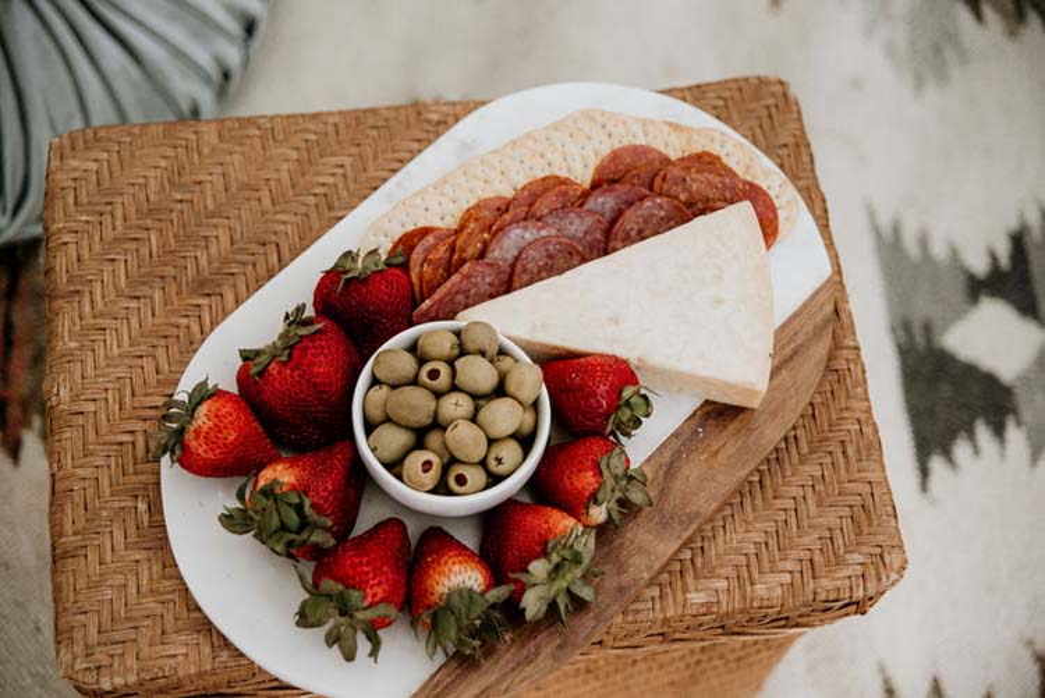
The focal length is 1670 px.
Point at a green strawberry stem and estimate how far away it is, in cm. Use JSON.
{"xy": [277, 518], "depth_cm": 63.8}
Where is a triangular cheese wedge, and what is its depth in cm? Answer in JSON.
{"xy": [661, 308], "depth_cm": 71.8}
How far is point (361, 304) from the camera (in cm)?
69.0
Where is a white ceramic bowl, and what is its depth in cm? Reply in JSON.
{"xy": [447, 499], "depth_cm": 64.8}
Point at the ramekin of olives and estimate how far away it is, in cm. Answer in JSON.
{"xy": [450, 417], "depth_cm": 64.5}
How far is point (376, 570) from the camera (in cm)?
64.2
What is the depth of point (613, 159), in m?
0.756
